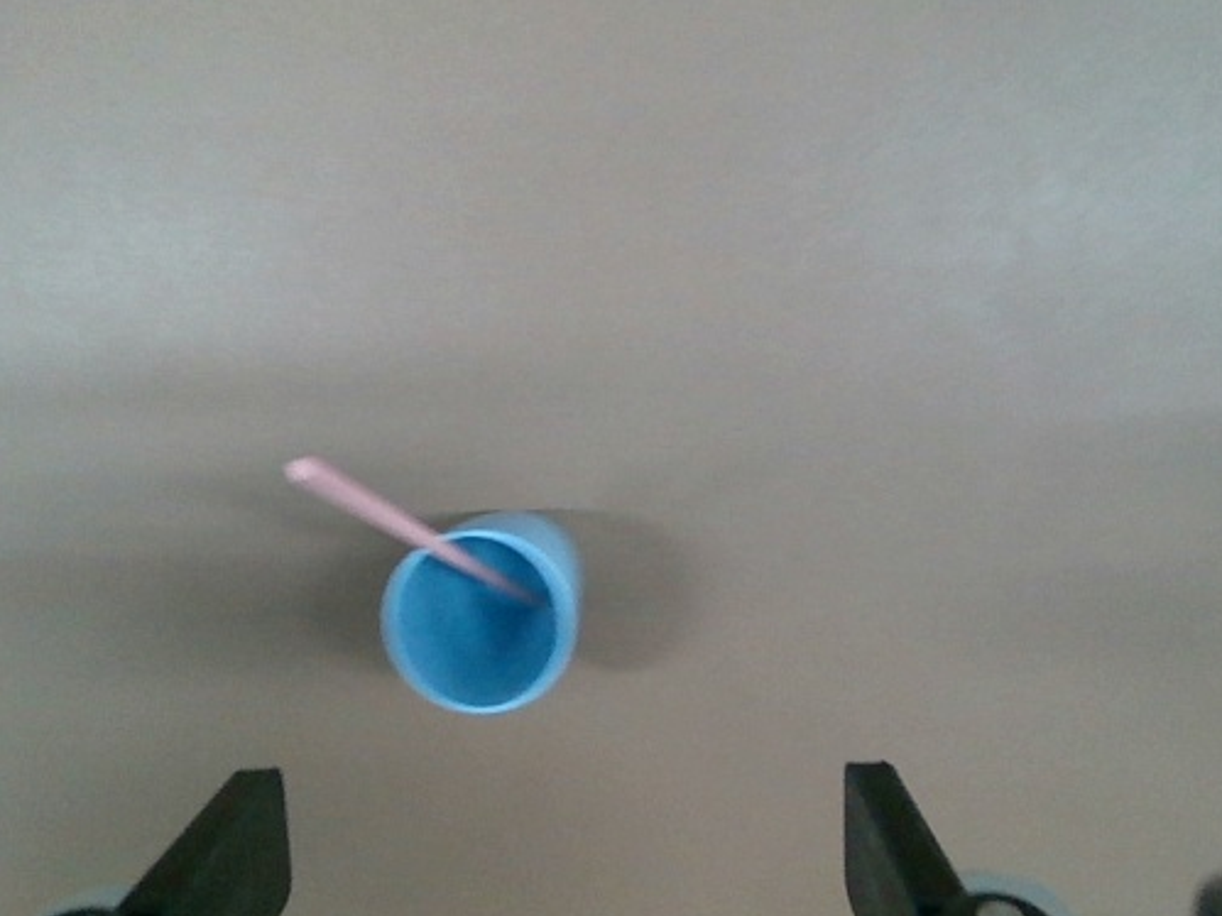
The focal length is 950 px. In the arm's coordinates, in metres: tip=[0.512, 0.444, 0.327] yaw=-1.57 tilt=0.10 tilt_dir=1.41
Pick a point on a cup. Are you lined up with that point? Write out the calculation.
Cup: pixel (483, 611)
Spot straight below the gripper: (665, 482)
Error right in the picture ≈ -0.095 m
Error up in the picture ≈ -0.067 m
Picture right, in the arm's axes = (cos(yaw), sin(yaw)) = (cos(-1.57), sin(-1.57)) = (0.001, -1.000)
Picture up, in the arm's axes = (-sin(yaw), cos(yaw)) = (1.000, 0.001)
Move = error right × picture right + error up × picture up = -0.095 × (0.001, -1.000) + (-0.067) × (1.000, 0.001) = (-0.067, 0.095) m
New position = tip + move = (0.512, 0.444) + (-0.067, 0.095) = (0.445, 0.539) m
Distance to move = √((-0.067)² + 0.095²) = 0.116 m
Lined up (within 0.02 m)? 0.116 ≥ 0.02, so no
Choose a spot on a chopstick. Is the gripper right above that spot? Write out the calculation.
Chopstick: pixel (405, 525)
Spot straight below the gripper: (665, 482)
Error right in the picture ≈ -0.098 m
Error up in the picture ≈ 0.001 m
Picture right, in the arm's axes = (cos(yaw), sin(yaw)) = (cos(-1.57), sin(-1.57)) = (0.001, -1.000)
Picture up, in the arm's axes = (-sin(yaw), cos(yaw)) = (1.000, 0.001)
Move = error right × picture right + error up × picture up = -0.098 × (0.001, -1.000) + 0.001 × (1.000, 0.001) = (0.001, 0.098) m
New position = tip + move = (0.512, 0.444) + (0.001, 0.098) = (0.513, 0.542) m
Distance to move = √(0.001² + 0.098²) = 0.098 m
Lined up (within 0.02 m)? 0.098 ≥ 0.02, so no
